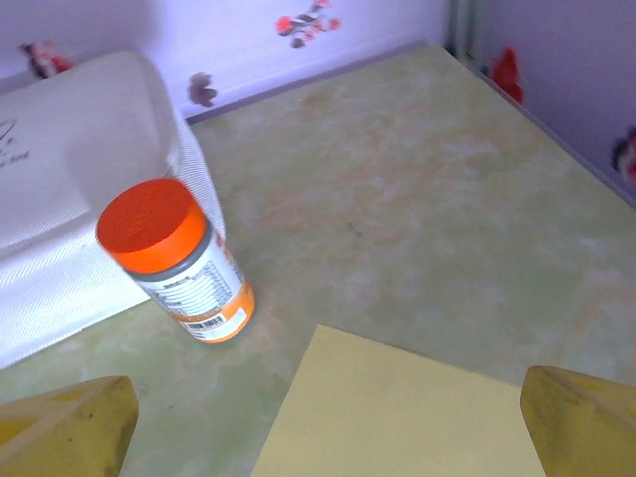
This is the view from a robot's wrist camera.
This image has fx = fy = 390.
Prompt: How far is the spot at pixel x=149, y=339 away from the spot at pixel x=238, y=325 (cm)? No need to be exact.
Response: about 7cm

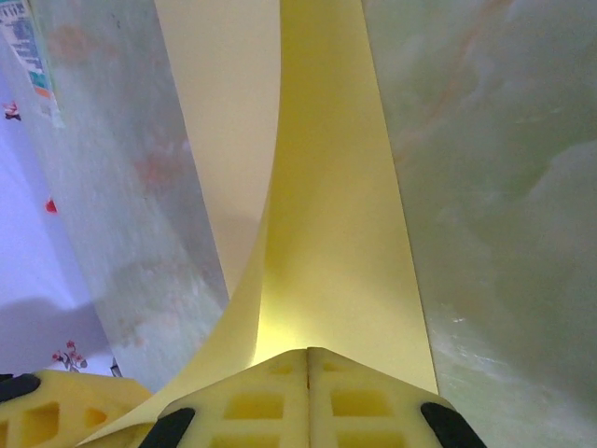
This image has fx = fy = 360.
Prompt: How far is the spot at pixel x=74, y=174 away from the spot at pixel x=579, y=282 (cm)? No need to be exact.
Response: about 44cm

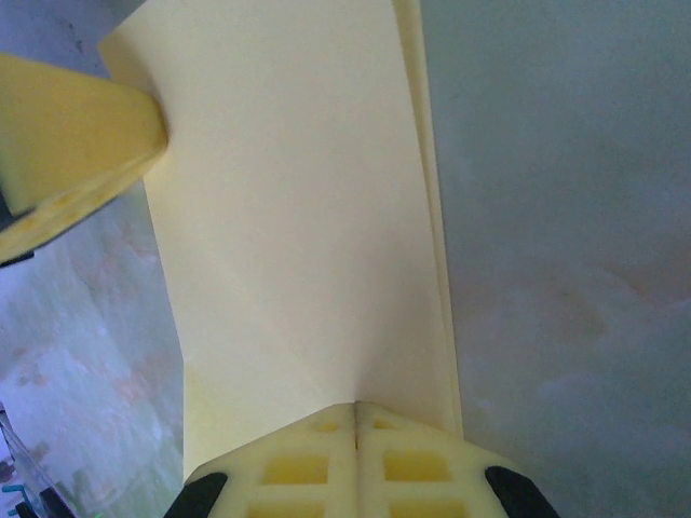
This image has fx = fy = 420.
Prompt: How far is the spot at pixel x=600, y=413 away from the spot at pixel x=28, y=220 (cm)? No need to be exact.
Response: about 12cm

